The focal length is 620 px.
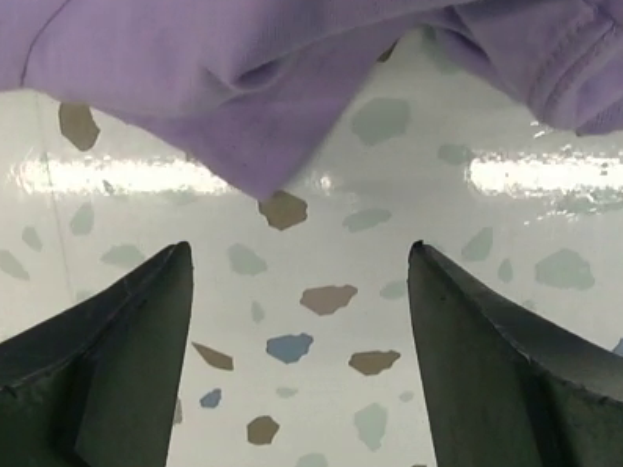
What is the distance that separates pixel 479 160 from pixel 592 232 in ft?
0.148

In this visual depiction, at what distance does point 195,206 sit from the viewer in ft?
0.725

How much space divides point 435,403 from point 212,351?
13.7 centimetres

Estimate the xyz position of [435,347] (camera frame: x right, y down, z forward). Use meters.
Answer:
(0.024, 0.022, 0.123)

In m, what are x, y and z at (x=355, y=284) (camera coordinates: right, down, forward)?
(0.016, 0.018, 0.225)

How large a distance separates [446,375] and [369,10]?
0.068 m

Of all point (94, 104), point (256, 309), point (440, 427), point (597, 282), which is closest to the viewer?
point (440, 427)

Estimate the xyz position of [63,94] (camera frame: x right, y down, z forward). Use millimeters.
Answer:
(-80, -45, 195)

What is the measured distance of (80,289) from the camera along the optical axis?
24.1 cm

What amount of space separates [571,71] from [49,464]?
116 millimetres

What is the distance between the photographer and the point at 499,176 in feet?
0.664

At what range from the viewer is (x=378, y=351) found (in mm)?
234

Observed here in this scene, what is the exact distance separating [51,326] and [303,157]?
0.126m

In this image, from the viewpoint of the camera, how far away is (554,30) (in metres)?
0.122

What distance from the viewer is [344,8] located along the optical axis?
0.113 metres

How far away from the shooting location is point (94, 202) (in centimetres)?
22.6

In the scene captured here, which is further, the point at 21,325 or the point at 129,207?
the point at 21,325

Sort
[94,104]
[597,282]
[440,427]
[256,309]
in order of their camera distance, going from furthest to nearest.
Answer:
[256,309]
[597,282]
[94,104]
[440,427]

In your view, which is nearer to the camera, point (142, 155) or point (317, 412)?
point (142, 155)

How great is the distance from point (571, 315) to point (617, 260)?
0.98 inches

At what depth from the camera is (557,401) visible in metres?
0.065

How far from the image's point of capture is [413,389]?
0.783 ft

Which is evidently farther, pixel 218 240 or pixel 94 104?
pixel 218 240
